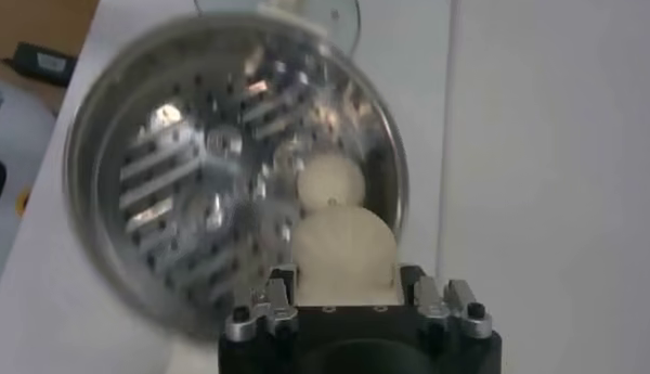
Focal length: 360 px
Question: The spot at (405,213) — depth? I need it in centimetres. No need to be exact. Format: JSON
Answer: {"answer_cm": 35}

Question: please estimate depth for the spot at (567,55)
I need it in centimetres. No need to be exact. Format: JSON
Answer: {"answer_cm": 48}

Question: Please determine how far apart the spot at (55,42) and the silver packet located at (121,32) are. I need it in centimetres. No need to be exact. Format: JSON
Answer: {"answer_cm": null}

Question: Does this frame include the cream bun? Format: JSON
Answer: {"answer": true}

